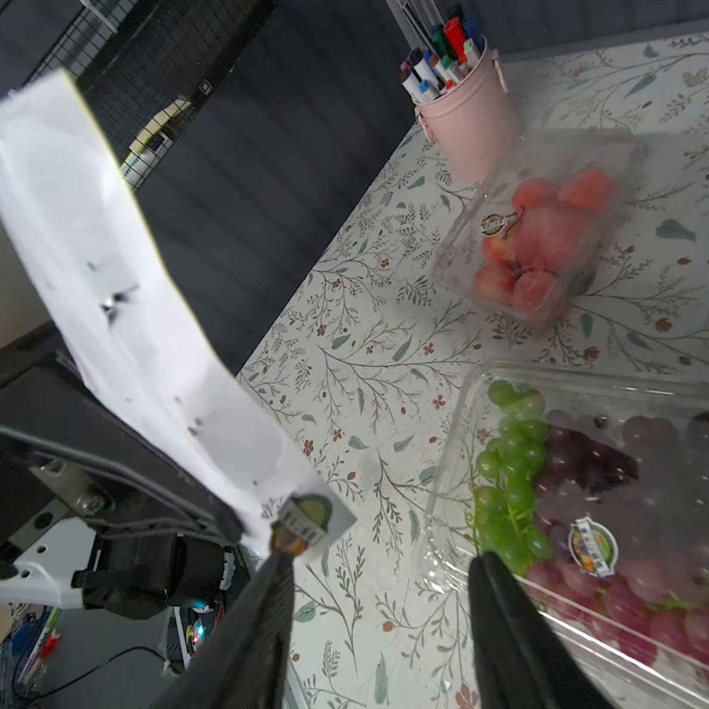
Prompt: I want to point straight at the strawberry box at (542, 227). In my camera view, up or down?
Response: up

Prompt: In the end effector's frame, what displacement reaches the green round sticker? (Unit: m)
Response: 0.022 meters to the left; 0.002 meters up; 0.013 meters forward

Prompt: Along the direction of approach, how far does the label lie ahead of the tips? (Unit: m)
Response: approximately 0.069 meters

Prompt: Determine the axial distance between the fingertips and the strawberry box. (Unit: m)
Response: approximately 0.273 meters

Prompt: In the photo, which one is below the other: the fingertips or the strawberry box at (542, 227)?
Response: the fingertips

